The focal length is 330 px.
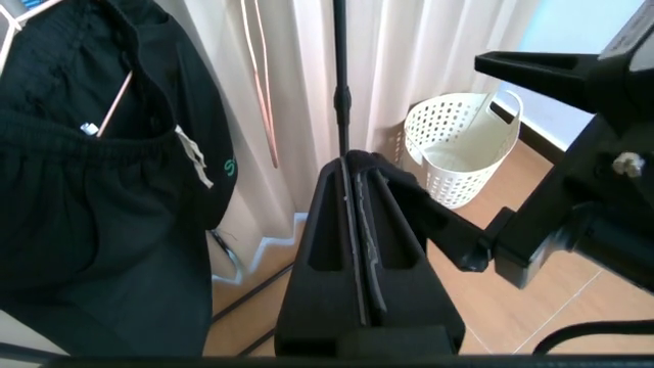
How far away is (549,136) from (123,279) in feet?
5.337

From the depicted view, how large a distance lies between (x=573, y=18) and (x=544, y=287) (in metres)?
0.948

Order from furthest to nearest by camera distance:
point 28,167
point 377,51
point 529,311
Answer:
1. point 529,311
2. point 377,51
3. point 28,167

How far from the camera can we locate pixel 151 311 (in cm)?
49.9

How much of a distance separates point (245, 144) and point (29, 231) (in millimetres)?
527

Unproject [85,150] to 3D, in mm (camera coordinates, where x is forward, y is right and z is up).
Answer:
(406, -298, 41)

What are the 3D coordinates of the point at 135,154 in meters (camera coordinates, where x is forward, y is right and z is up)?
(0.452, -0.262, 0.040)

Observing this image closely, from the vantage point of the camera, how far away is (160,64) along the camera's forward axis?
539mm

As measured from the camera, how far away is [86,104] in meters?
0.458

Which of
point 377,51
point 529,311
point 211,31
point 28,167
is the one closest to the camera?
point 28,167

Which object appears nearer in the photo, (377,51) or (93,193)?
(93,193)

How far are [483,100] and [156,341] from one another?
1.338 m

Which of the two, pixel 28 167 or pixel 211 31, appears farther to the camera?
pixel 211 31

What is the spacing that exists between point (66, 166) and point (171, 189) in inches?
5.32

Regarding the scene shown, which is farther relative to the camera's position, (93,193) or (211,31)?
(211,31)

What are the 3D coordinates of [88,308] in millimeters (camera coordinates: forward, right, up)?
(438, -318, -166)

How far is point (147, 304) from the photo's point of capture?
492mm

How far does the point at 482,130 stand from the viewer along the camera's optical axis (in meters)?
1.377

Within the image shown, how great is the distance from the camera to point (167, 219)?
19.50 inches

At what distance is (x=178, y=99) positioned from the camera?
588mm

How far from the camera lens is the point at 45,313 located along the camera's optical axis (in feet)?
1.361

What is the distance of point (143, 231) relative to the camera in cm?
45.9

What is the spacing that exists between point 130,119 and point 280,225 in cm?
81.8
